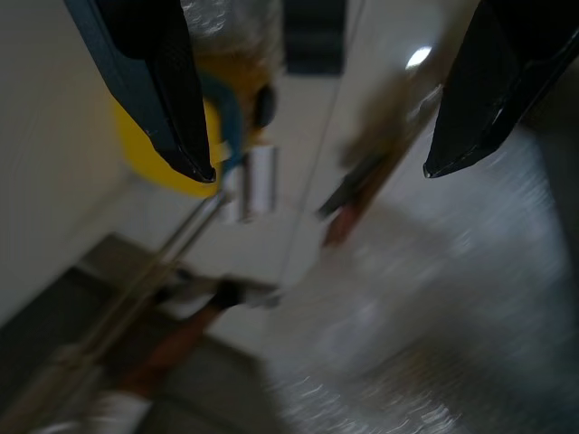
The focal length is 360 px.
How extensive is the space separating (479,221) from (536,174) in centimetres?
7.5

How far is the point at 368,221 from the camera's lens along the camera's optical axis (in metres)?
0.474

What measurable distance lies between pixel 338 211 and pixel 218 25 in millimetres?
420

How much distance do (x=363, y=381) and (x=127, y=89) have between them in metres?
0.408

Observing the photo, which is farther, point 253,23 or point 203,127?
point 253,23

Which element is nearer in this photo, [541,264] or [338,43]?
[541,264]

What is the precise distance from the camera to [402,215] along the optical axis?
0.454 meters

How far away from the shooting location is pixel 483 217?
16.09 inches

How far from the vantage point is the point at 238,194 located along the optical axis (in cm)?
90.5

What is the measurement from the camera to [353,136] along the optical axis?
822 mm

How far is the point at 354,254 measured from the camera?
48.1 centimetres

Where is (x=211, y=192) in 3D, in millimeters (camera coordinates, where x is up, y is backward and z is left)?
(65, -720, 159)

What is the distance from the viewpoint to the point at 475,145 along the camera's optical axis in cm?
8.4

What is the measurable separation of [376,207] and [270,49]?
460mm

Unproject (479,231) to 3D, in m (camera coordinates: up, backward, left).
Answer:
(-0.009, -0.410, -0.219)

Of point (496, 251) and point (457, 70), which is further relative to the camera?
point (496, 251)

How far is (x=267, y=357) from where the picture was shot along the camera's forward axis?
0.439 m
